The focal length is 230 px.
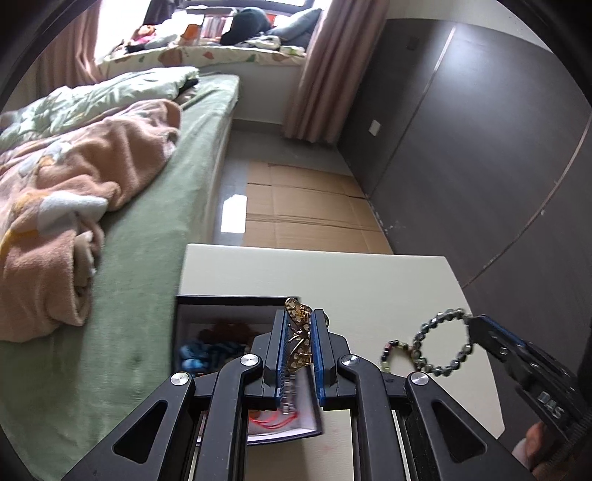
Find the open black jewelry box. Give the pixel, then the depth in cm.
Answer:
(221, 326), 19.6 cm

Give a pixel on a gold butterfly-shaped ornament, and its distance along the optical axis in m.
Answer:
[298,339], 0.114 m

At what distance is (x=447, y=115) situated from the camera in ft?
2.092

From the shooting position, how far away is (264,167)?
47.84 inches

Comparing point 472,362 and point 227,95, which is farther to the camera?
point 227,95

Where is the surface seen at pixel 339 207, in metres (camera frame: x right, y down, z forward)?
(0.216, -0.255, 1.142)

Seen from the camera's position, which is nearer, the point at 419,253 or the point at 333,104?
the point at 419,253

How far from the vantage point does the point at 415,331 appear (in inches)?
10.37

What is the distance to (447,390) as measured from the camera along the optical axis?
21.4 cm

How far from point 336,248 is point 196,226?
693 millimetres

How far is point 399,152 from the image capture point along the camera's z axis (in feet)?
3.161

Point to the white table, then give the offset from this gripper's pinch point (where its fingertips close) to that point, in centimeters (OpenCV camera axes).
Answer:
(370,273), offset (10.1, -1.1, 17.5)

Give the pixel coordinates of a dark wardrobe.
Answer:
(481, 147)

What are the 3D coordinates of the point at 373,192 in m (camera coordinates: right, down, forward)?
(0.426, -0.363, 1.196)

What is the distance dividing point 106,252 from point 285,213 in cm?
84.4

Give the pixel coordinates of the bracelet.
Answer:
(440, 342)

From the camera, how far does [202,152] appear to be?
0.419m

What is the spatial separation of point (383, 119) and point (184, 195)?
121.2 cm

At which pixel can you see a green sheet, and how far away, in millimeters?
[147, 259], 229 millimeters

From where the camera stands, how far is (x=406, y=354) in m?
0.240

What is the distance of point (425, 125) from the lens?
2.512ft

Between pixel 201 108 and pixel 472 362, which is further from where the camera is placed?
pixel 201 108

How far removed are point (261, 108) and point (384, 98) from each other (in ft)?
2.782
